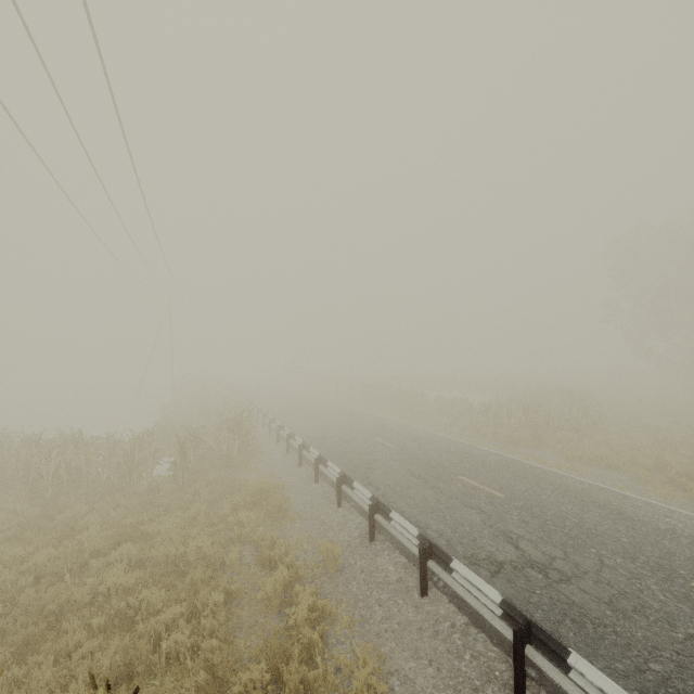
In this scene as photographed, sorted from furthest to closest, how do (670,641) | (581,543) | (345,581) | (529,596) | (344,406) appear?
1. (344,406)
2. (581,543)
3. (345,581)
4. (529,596)
5. (670,641)

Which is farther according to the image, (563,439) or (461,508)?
(563,439)

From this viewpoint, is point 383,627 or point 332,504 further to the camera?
point 332,504

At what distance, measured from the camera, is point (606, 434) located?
16.4 m

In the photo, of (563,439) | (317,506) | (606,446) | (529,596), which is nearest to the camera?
(529,596)

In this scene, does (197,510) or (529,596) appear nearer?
(529,596)

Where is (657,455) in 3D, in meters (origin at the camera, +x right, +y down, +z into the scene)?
(11.49, 4.03, 12.83)

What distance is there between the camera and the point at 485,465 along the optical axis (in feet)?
41.2

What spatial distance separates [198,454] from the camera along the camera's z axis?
519 inches

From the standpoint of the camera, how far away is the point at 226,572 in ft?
23.8

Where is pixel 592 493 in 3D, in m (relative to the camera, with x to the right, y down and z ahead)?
(7.10, 4.25, 10.03)

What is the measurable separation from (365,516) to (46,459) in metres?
10.2

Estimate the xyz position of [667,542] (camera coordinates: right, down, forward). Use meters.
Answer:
(6.79, 4.15, 7.35)

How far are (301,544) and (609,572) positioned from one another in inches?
242

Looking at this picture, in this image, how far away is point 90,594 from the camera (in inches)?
258

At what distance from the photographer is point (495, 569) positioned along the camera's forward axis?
664 cm

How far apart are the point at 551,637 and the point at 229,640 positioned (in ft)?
15.4

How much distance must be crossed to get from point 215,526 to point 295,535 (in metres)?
2.38

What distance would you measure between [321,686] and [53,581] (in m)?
6.00

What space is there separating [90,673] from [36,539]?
319 inches

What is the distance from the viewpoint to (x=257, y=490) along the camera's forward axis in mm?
10242

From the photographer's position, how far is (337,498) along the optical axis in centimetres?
987

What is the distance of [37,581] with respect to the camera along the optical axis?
279 inches
